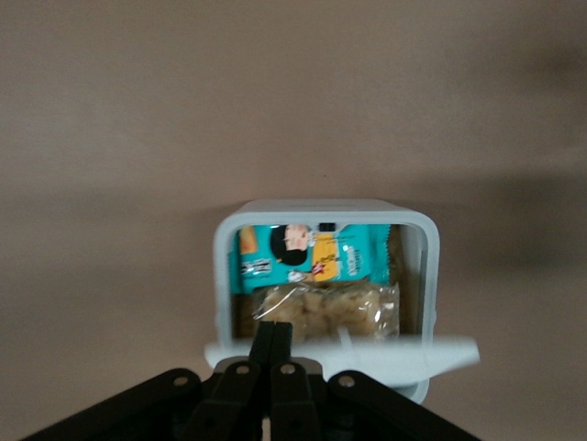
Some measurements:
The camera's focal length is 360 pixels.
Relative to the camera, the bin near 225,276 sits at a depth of 22.8 cm.
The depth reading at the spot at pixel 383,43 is 31.8 cm.
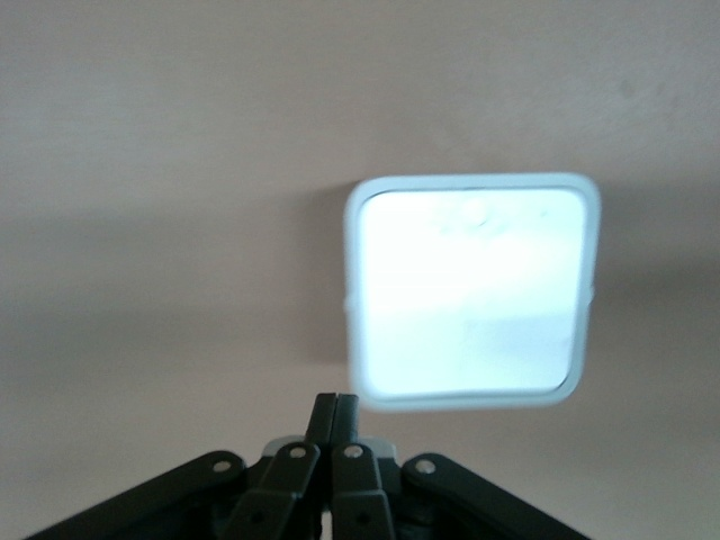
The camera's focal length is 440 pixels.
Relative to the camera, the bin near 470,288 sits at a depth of 26.2 cm.
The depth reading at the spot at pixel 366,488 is 9.7 cm.
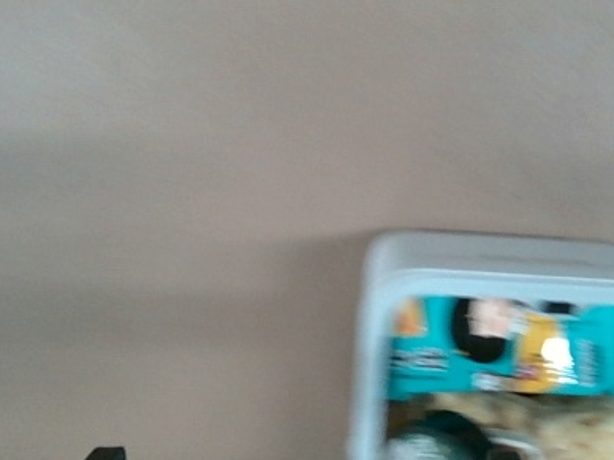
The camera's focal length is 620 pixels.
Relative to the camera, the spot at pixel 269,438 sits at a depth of 37.4 cm.
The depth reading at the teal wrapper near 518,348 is 23.8 cm.
